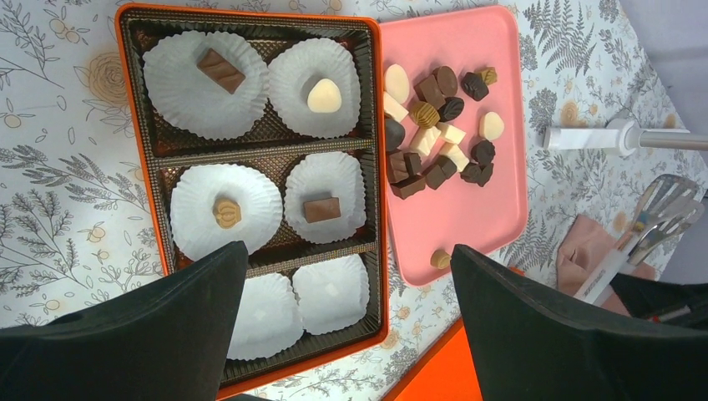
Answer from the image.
Pulling the pink tray @ (467, 215) to centre it in the picture: is the trailing edge its right or left side? right
To centre the pink tray @ (467, 215) by extending the frame, which side should I extend, left or right? right
